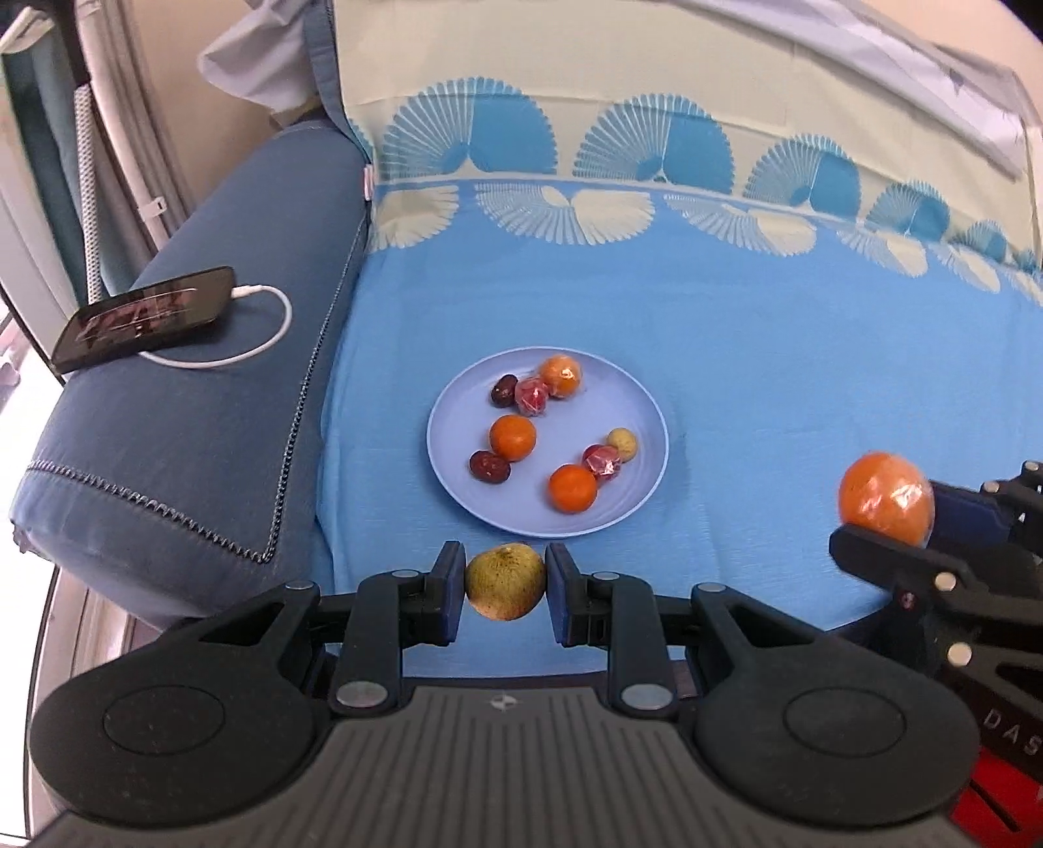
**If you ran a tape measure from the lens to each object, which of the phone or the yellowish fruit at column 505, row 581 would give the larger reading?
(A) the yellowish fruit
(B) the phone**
(B)

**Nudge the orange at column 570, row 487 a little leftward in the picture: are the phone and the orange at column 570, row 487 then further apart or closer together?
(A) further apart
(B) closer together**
(B)

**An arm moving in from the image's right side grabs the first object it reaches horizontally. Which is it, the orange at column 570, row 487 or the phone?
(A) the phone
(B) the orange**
(B)

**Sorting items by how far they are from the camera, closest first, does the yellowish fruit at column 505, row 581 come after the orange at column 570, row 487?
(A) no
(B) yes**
(A)

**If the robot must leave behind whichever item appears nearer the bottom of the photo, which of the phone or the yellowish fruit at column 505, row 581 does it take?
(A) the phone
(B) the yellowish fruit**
(A)

